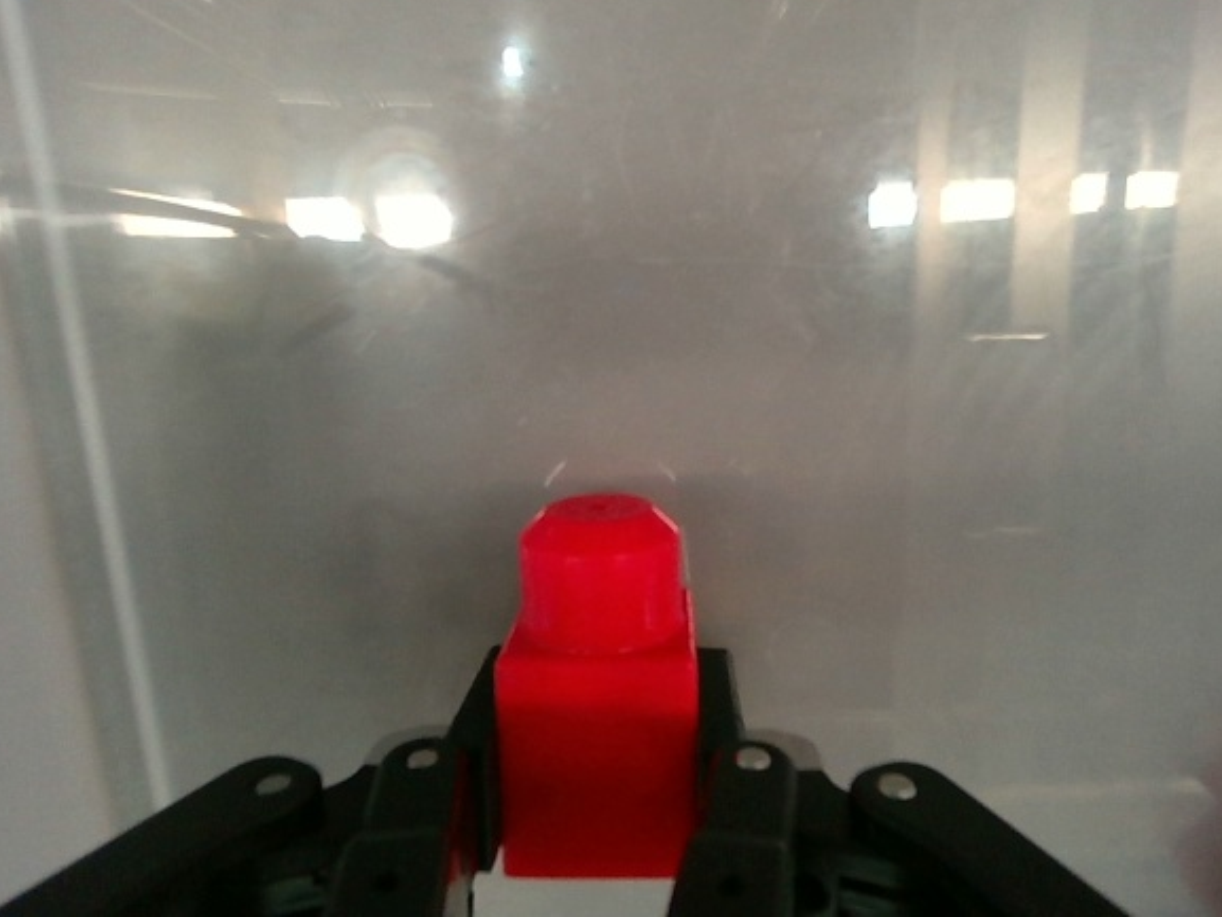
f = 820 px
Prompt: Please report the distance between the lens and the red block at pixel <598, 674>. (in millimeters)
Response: Its depth is about 123 millimeters.

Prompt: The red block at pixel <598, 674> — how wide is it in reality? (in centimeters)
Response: It's about 3.0 centimeters across.

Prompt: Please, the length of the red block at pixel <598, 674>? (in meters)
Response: Somewhere around 0.059 meters.

